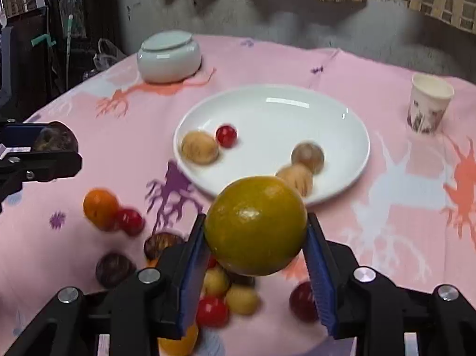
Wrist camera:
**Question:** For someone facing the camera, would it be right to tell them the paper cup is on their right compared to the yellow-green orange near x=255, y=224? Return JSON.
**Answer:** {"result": "no"}

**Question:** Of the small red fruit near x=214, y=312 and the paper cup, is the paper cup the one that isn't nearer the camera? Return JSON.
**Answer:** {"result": "yes"}

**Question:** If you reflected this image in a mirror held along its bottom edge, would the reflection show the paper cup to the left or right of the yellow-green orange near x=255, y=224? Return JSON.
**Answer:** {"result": "right"}

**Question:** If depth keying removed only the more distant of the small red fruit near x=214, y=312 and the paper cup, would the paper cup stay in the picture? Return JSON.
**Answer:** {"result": "no"}

